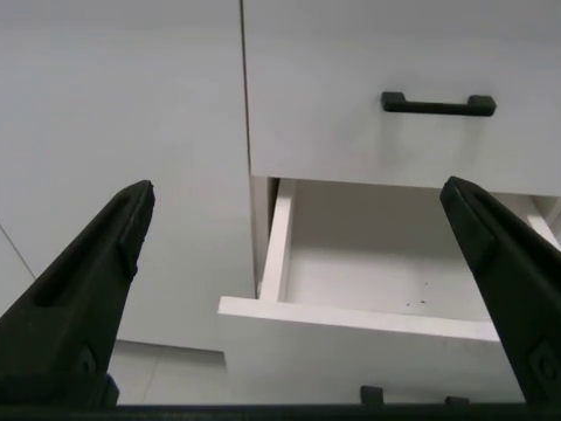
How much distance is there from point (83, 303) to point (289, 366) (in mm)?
313

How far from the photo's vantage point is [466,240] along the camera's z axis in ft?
0.378

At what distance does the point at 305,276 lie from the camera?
21.47 inches

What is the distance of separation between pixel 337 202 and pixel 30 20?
47.1 cm

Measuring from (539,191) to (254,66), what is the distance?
13.22 inches

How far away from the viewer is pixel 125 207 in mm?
110

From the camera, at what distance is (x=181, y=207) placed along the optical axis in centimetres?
47.7

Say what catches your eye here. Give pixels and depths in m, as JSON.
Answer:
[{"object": "open drawer", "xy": [392, 269], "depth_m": 0.557}]

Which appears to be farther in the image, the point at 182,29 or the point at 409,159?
the point at 409,159

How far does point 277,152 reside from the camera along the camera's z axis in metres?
0.415

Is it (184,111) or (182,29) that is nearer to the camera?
(182,29)

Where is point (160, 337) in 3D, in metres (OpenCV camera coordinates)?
(-0.217, 0.229, 0.681)

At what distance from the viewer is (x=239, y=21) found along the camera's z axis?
1.089ft

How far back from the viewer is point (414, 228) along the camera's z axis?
0.613 m

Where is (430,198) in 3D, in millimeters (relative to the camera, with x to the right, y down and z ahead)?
(256, -21, 657)

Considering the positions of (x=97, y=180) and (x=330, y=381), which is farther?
(x=97, y=180)

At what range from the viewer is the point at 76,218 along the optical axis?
20.02 inches

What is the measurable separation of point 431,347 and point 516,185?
0.714 feet
